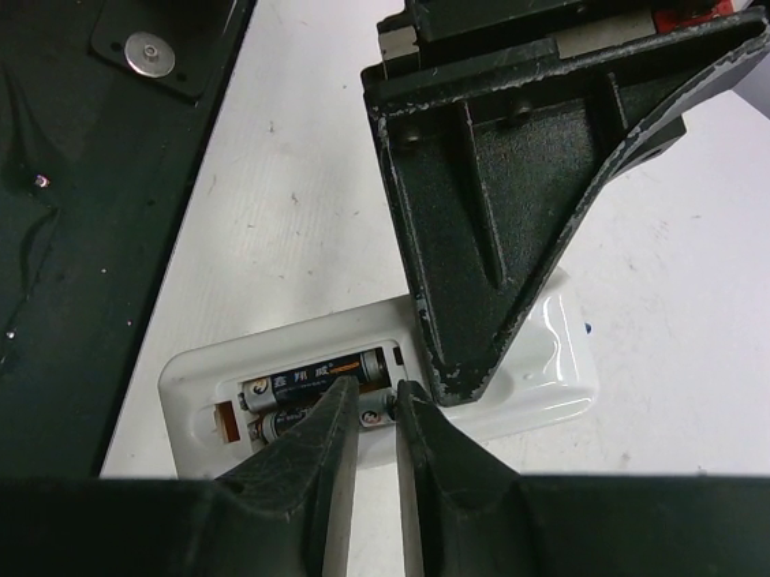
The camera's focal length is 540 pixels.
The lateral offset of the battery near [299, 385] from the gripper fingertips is 1 in left.
